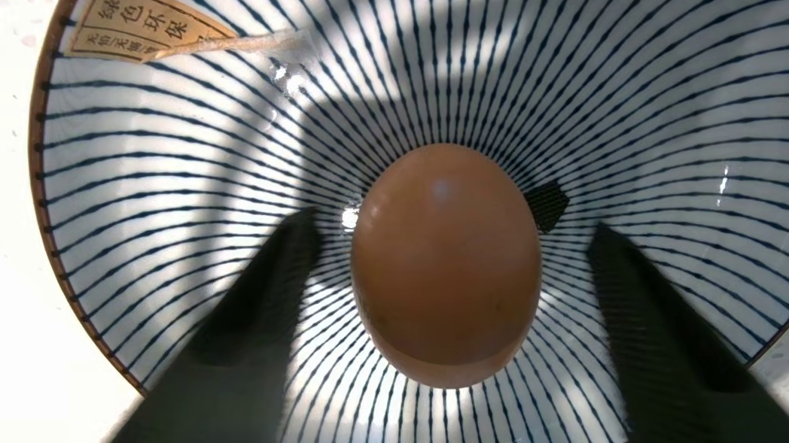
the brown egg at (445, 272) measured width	4.1 cm
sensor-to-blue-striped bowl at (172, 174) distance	11.2 cm
